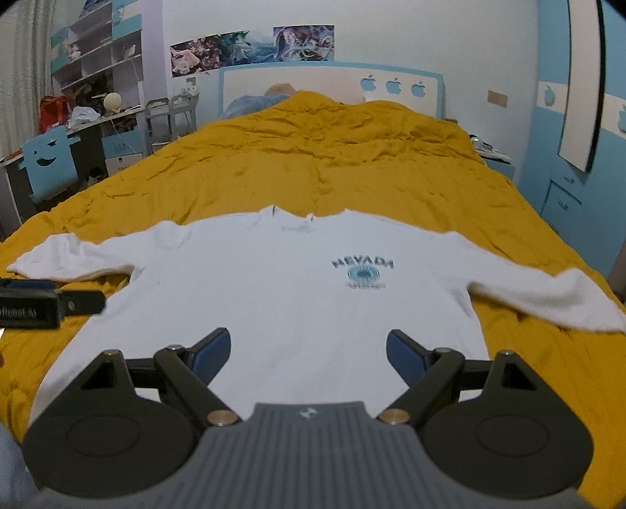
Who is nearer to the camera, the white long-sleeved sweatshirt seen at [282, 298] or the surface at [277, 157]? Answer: the white long-sleeved sweatshirt seen at [282, 298]
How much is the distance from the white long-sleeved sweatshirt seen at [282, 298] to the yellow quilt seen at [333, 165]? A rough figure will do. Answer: 0.68 metres
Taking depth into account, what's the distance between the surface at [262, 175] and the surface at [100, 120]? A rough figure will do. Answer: 1.89 metres
